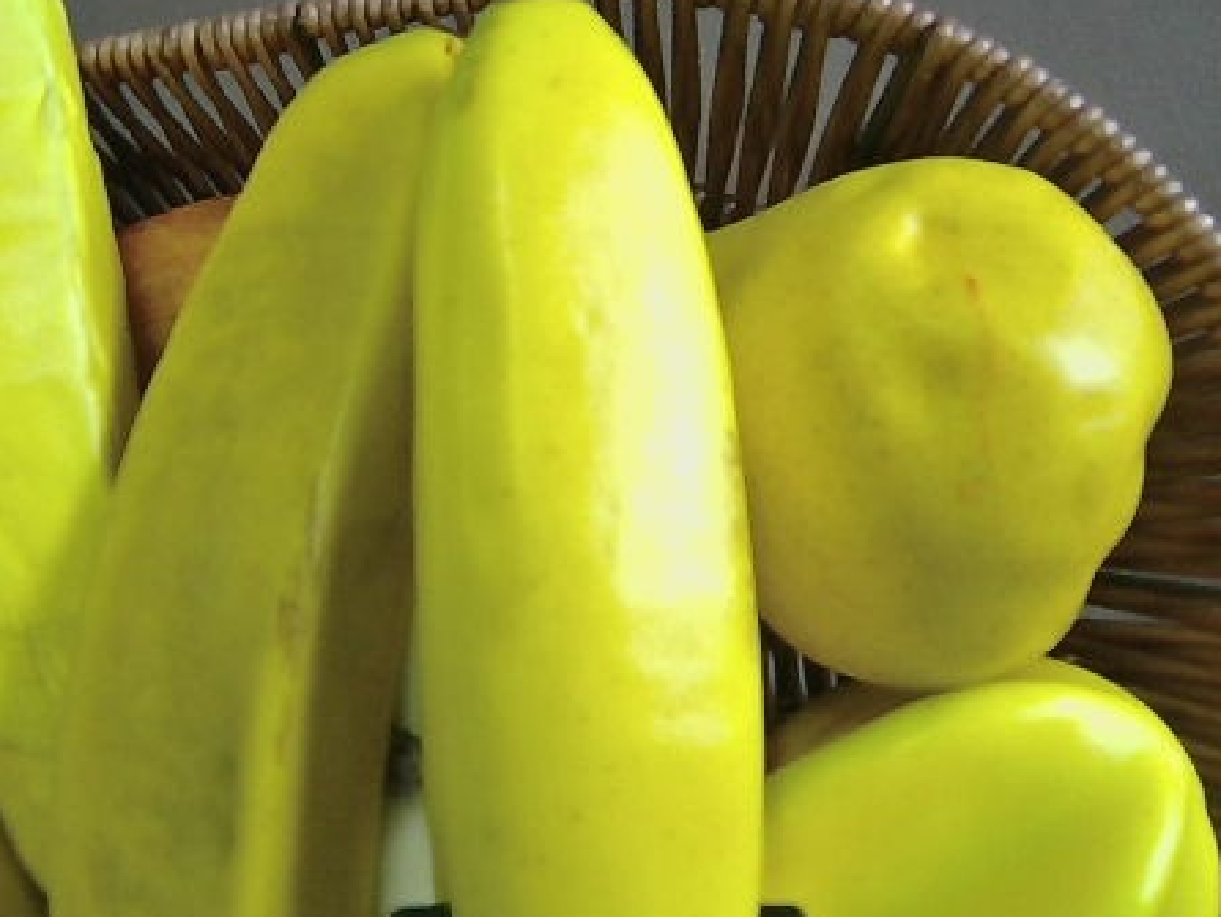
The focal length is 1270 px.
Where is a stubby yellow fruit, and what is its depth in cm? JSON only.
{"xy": [951, 349], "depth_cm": 15.8}
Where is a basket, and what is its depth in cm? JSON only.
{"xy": [792, 75], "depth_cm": 21.5}
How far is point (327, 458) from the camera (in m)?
0.163
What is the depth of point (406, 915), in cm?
14.6
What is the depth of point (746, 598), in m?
0.148
